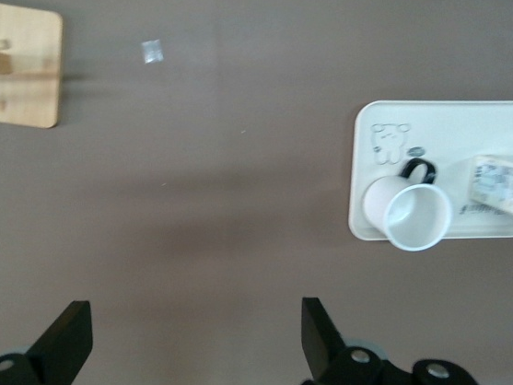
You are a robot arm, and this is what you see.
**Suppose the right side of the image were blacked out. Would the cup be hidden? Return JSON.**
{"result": "yes"}

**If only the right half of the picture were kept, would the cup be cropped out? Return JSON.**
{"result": "no"}

